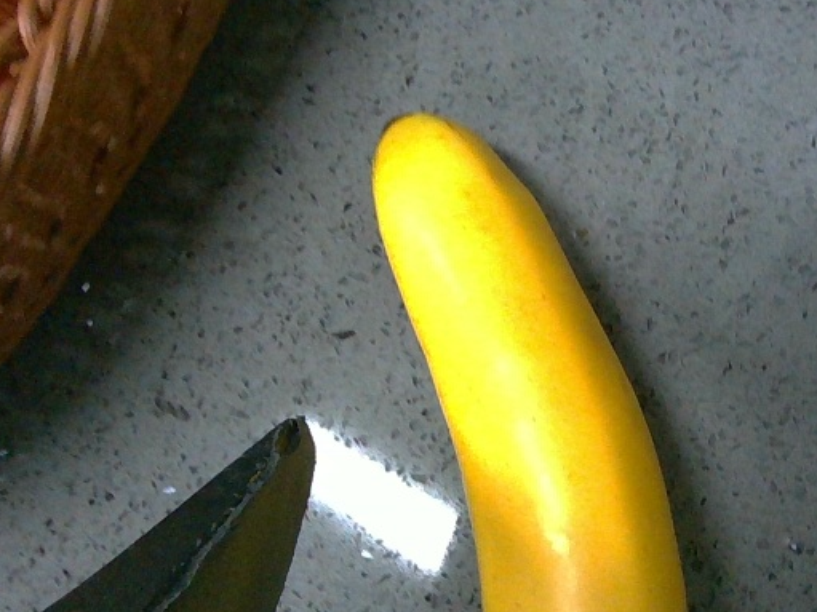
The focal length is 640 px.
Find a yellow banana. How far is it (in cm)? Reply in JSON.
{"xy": [579, 561], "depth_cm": 10.8}
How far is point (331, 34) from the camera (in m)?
0.195
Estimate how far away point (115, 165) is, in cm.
15.5
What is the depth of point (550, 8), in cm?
18.2
